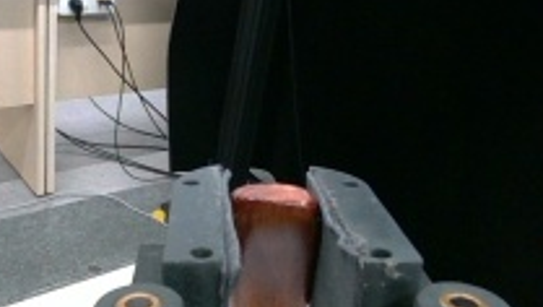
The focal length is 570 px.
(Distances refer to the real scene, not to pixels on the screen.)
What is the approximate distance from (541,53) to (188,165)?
3.422ft

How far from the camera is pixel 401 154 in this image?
1400 millimetres

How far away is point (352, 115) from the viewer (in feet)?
4.853

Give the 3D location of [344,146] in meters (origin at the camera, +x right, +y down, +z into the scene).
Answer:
(0.188, -0.016, 1.518)

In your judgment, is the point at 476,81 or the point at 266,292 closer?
the point at 266,292

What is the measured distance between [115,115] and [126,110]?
0.223 feet

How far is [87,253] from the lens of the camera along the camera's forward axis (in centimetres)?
157.4

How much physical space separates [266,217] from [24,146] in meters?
1.898

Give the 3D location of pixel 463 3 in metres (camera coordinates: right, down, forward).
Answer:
(0.398, -0.311, 1.230)

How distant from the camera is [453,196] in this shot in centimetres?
132.5

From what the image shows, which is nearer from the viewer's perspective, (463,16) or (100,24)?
(463,16)

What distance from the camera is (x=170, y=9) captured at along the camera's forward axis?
180.3 centimetres

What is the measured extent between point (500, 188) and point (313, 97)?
1.762 feet

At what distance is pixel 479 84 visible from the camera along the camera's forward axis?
1.237 m

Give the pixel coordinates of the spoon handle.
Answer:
(268, 305)

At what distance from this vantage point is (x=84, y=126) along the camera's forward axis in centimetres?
232.2

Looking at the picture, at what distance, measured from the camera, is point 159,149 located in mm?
2257
